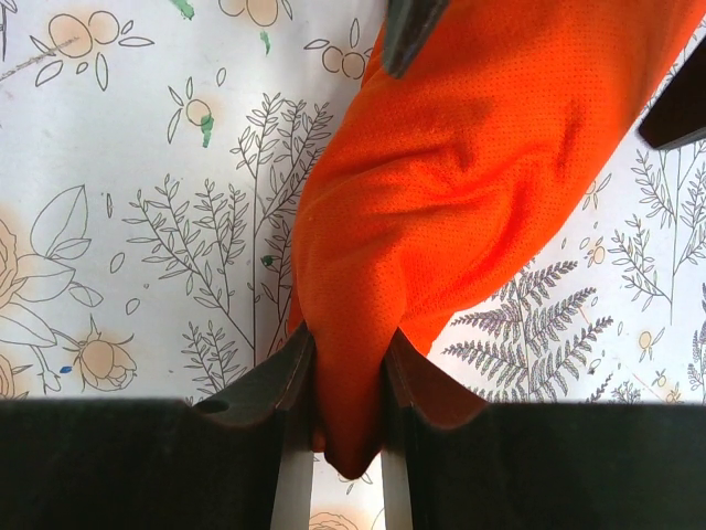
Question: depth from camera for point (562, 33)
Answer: 0.122 m

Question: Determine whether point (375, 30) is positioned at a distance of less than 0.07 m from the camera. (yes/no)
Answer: no

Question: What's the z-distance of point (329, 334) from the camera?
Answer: 0.108 m

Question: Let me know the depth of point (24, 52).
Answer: 0.130 m

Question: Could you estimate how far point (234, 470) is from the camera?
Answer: 0.050 m

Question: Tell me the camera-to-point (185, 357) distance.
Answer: 0.154 m

